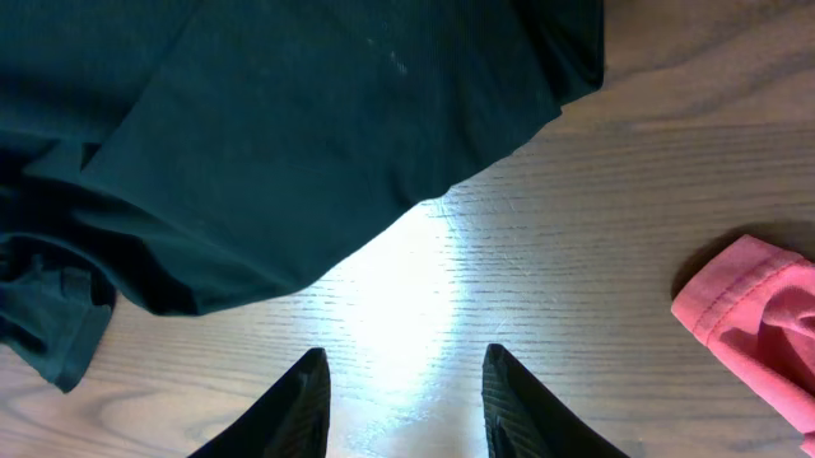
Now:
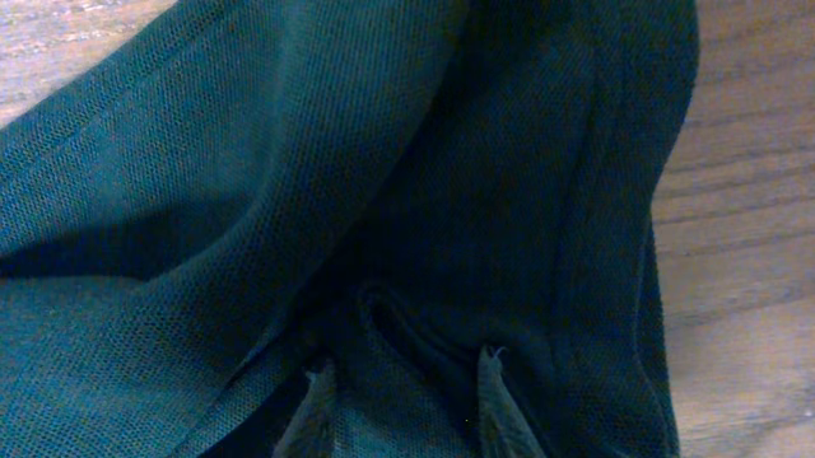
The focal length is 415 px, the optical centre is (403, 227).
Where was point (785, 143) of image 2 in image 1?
out of view
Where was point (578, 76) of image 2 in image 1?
out of view
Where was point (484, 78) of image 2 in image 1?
out of view
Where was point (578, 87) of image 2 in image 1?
out of view
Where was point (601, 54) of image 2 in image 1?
out of view
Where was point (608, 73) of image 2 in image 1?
out of view
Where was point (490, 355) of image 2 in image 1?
on the gripper
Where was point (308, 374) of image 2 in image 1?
on the gripper
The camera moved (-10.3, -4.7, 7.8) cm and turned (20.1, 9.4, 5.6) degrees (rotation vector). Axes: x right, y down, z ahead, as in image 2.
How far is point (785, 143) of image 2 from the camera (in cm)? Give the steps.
Same point in image 1: out of view, so can't triangulate
Depth ≈ 9.3 cm
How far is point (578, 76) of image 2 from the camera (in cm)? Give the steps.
Same point in image 1: out of view, so can't triangulate
Depth ≈ 8.6 cm
